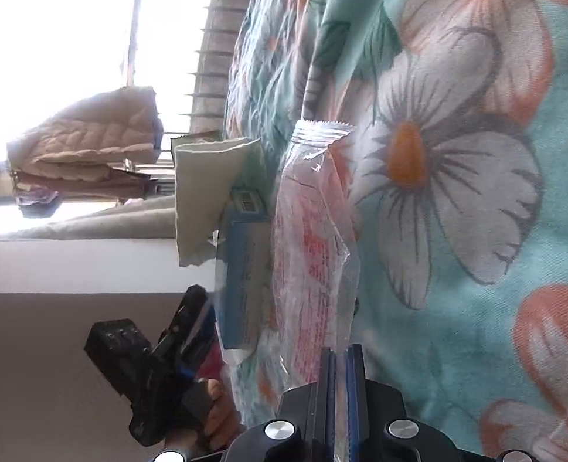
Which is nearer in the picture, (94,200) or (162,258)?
(162,258)

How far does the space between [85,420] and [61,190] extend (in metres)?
1.24

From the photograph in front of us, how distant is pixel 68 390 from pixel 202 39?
2.04m

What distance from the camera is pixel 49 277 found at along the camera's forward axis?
1270 mm

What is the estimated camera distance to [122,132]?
1872 mm

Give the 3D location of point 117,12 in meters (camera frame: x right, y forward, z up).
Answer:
(-1.071, 1.750, 1.342)

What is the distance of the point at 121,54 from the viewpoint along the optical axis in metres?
1.94

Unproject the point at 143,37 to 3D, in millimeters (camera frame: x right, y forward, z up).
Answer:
(-913, 1906, 1209)

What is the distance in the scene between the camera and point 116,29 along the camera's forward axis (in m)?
1.82

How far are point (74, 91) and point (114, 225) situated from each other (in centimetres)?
123.8

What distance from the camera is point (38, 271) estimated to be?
4.182 feet

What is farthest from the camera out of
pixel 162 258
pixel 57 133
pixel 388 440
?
pixel 57 133

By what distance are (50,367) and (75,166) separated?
1.06 metres

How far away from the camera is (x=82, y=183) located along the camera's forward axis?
6.006 feet

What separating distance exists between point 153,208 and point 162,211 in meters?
0.09

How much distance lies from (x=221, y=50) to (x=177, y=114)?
1.770 ft

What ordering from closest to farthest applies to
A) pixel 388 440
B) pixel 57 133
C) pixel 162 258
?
1. pixel 388 440
2. pixel 162 258
3. pixel 57 133

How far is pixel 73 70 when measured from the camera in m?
1.92

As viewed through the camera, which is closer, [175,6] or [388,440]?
[388,440]

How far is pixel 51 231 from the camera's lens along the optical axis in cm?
145.6

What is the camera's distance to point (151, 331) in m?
1.44

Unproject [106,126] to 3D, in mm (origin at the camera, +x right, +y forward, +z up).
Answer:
(-1040, 1864, 615)
